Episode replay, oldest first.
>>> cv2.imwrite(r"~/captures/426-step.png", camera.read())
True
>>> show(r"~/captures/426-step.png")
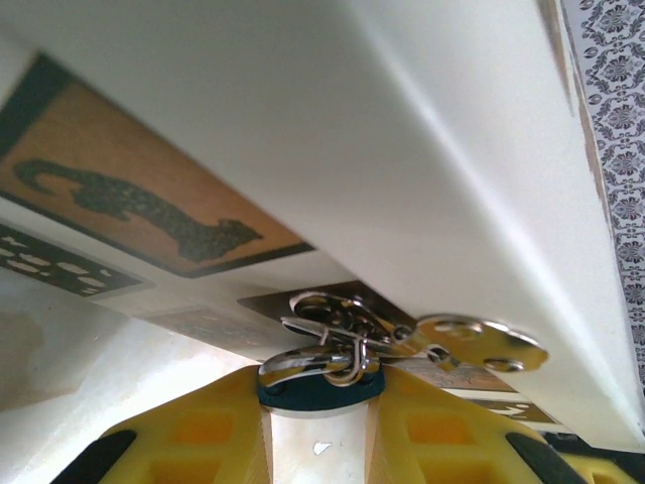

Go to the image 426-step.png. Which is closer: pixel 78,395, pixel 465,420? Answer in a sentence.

Pixel 465,420 is nearer.

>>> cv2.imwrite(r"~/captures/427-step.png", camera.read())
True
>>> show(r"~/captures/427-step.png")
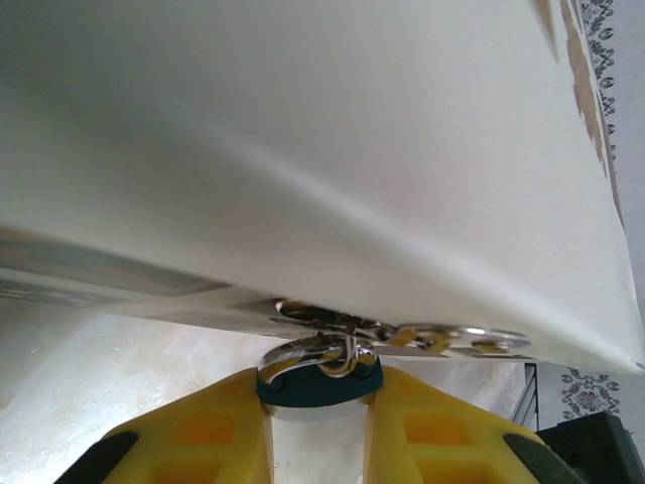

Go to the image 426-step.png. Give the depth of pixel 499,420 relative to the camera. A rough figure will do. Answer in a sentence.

It's about 67mm away.

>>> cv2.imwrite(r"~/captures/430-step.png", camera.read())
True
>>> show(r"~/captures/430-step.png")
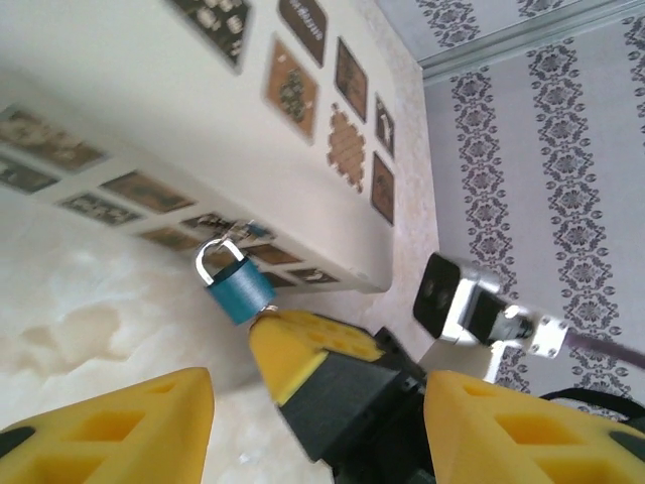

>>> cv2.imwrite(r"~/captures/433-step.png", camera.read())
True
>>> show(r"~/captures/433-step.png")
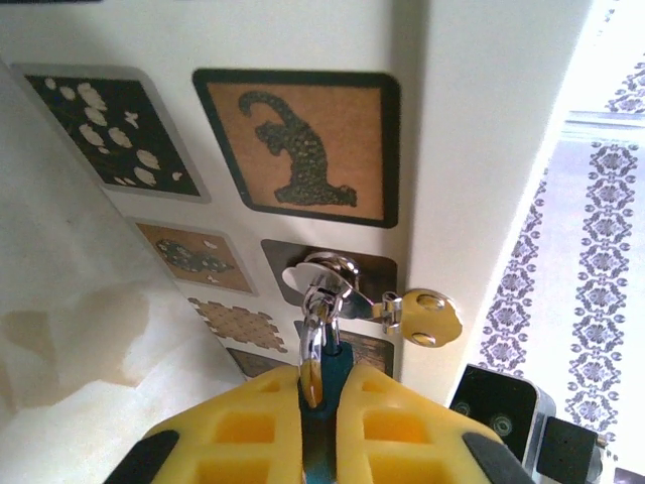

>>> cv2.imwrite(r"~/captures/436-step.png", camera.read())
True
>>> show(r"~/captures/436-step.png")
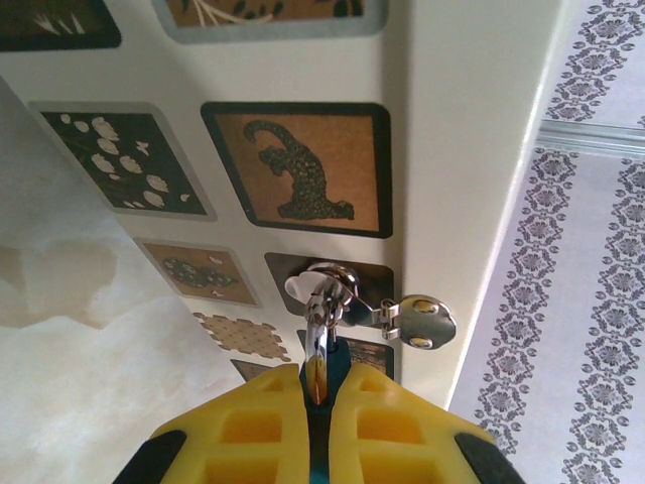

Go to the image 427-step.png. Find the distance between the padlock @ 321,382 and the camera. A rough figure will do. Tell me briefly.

79mm.

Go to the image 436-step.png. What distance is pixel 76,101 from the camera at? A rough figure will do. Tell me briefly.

67mm.

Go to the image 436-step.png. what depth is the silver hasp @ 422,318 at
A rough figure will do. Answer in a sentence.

It's about 83mm away.

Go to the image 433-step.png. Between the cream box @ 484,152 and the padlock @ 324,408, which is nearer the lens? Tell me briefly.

Closer: the cream box

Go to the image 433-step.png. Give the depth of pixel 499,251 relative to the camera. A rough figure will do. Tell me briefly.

Approximately 63mm.

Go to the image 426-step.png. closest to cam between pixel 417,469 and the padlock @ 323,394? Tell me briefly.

Pixel 417,469.

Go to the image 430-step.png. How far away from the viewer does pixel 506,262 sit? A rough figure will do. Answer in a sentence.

It's about 681mm away.

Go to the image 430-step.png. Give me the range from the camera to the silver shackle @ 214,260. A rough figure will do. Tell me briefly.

Estimated at 221mm.

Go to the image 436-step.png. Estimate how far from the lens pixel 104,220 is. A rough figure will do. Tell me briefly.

Looks like 120mm.

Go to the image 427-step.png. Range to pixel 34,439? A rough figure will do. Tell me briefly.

About 103mm from the camera.

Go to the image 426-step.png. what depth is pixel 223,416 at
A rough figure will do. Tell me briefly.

71mm.

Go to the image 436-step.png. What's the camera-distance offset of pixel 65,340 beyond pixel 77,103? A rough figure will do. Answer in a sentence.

My estimate is 50mm.

